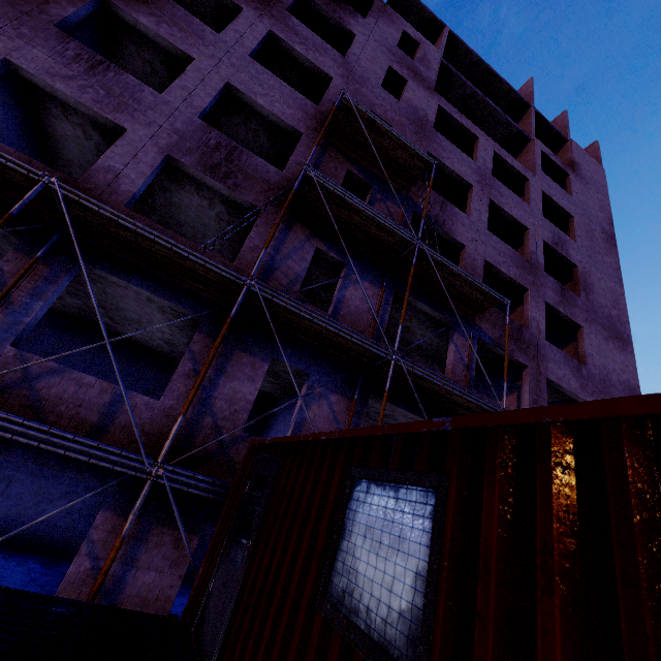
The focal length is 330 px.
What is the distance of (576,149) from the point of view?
24.1m

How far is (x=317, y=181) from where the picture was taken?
9383mm

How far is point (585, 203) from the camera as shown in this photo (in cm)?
2162

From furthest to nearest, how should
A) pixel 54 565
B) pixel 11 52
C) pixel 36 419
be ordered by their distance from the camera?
pixel 54 565, pixel 11 52, pixel 36 419

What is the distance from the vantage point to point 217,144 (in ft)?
33.2

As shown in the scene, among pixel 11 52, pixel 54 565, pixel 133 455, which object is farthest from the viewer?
pixel 54 565

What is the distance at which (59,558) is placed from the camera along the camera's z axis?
11469mm

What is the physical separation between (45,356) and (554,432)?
16887 mm

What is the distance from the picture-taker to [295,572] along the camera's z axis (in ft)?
8.72

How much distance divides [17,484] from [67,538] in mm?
2585

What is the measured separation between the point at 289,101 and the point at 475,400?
12114 mm

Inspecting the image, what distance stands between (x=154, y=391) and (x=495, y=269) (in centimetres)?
1605

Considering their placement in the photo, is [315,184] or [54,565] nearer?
[315,184]

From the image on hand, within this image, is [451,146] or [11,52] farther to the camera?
[451,146]

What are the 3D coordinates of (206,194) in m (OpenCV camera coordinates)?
(-4.12, -4.49, 10.93)

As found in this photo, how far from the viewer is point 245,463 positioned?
572 centimetres

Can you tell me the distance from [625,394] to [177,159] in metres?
21.8

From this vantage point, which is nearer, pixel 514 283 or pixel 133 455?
pixel 133 455

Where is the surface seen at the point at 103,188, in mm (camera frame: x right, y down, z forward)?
(-5611, -3515, 8180)

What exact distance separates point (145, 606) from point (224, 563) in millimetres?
3543

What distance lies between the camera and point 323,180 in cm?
923

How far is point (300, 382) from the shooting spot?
40.4ft

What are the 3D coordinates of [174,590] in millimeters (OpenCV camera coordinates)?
(-3040, 5047, 6422)
